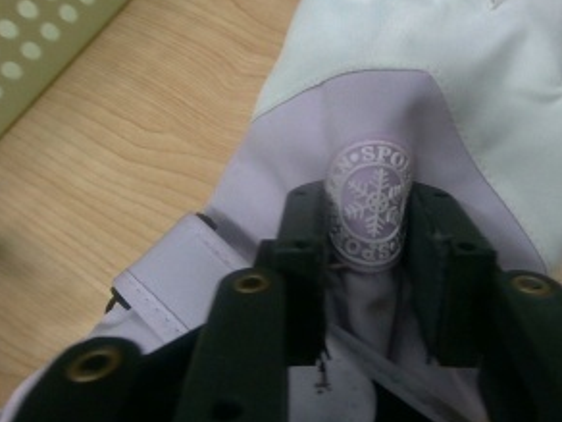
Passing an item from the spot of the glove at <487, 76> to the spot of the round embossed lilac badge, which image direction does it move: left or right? Left
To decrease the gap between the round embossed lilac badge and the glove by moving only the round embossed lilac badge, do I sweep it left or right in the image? Right
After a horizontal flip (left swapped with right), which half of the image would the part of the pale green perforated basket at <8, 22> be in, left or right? Right
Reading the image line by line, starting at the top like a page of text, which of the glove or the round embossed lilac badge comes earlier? The glove
